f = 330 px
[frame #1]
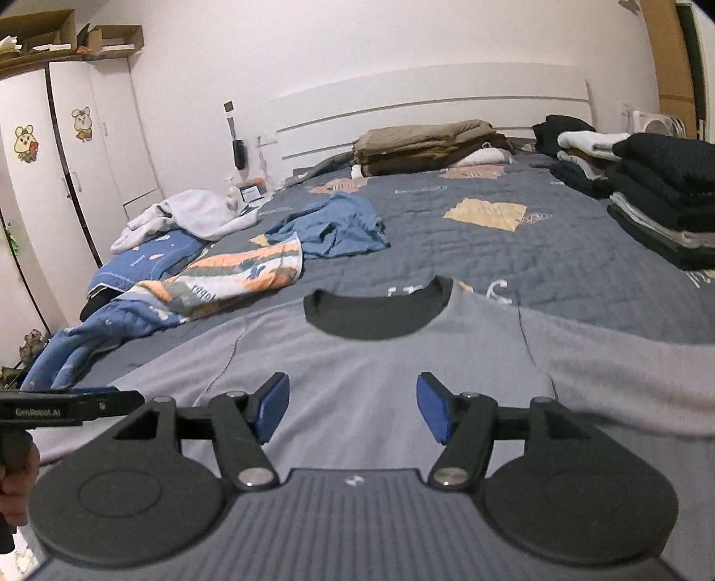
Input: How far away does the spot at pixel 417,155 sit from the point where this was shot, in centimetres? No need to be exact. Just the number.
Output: 129
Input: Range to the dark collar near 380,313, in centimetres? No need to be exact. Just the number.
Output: 48
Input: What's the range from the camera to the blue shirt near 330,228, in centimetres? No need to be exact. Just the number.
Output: 76
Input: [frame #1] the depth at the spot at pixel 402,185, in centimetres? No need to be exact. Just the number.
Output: 115
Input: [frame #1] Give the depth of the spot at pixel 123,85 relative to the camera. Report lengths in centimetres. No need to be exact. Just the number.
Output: 162
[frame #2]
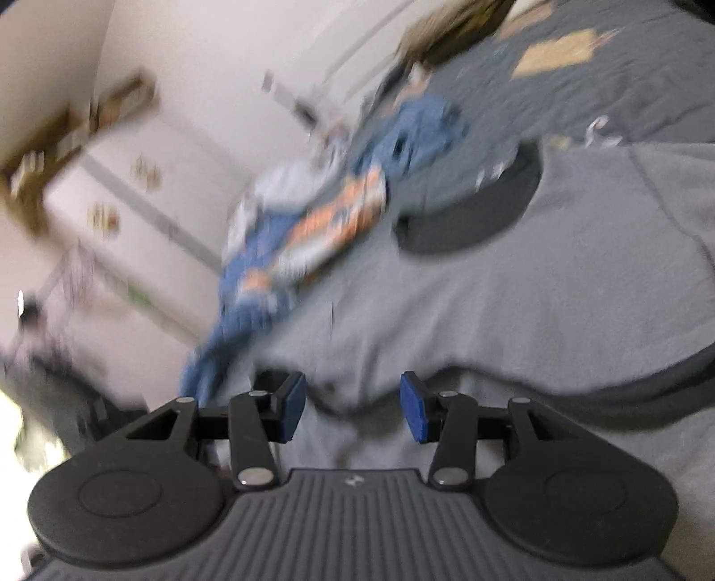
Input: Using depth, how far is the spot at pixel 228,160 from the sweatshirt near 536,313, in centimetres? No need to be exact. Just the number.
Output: 261
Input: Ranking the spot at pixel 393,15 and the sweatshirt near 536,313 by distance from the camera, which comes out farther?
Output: spot at pixel 393,15
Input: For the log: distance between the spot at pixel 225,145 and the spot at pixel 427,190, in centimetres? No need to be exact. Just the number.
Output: 226
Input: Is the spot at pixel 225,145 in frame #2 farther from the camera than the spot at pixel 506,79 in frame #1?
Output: Yep.
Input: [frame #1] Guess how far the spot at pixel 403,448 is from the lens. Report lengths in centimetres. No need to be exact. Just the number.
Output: 27
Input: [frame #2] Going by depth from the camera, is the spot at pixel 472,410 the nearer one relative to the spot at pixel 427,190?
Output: Yep.
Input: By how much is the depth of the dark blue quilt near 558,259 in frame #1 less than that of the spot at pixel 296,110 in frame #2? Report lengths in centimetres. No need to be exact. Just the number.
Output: 128
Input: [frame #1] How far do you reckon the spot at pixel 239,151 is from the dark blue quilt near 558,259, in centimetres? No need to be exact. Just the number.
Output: 192
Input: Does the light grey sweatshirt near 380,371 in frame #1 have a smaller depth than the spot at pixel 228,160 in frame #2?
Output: Yep.
